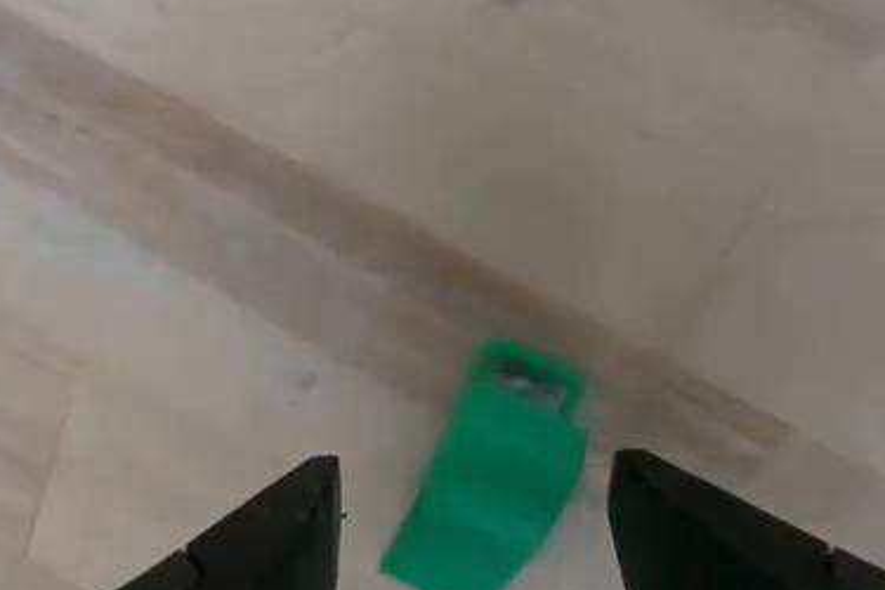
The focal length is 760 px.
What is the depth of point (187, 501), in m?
0.13
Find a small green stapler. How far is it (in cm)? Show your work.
Pixel: (487, 484)
Edge pixels: (436, 451), (564, 510)
Span in the image = sqrt((564 - 436)^2 + (510 - 451)^2) = 141 px
Real span: about 1.7 cm
Distance = focal length * real span / span in the image = 760 * 1.7 / 141 = 9.2 cm
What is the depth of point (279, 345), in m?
0.12
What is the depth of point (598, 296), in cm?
10.6
